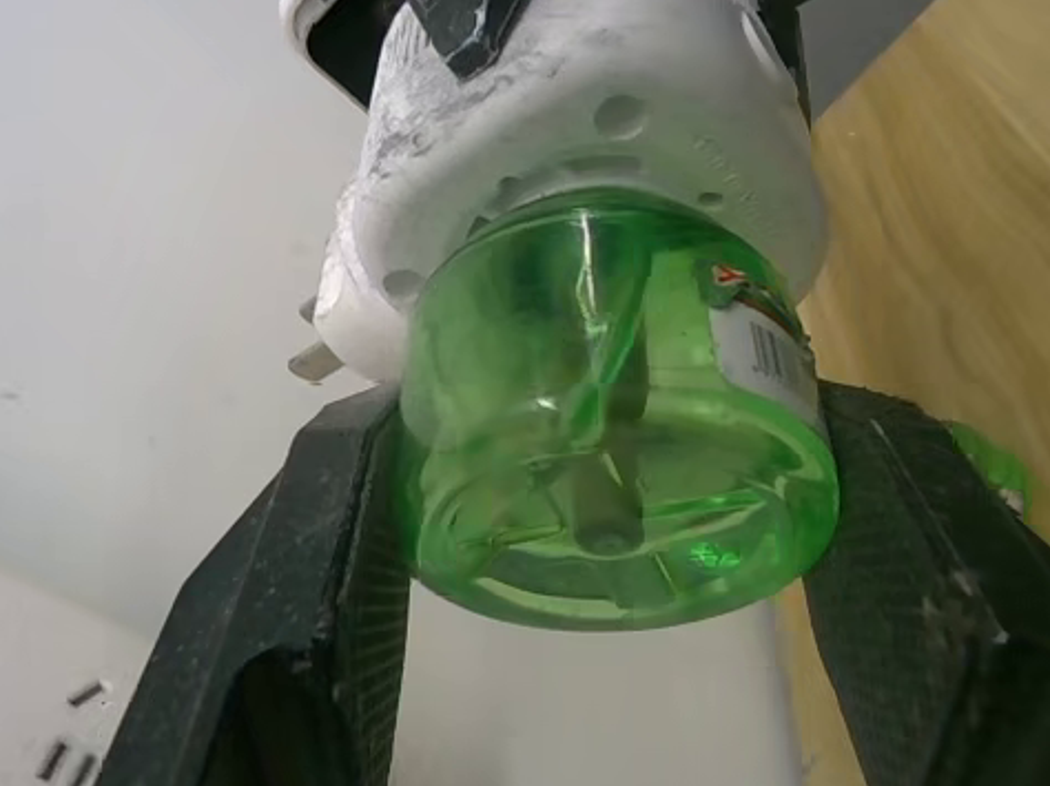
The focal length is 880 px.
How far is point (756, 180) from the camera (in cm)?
9.2
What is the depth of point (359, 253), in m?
0.097
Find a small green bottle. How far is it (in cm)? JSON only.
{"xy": [619, 459], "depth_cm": 7.3}
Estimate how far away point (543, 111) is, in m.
0.084
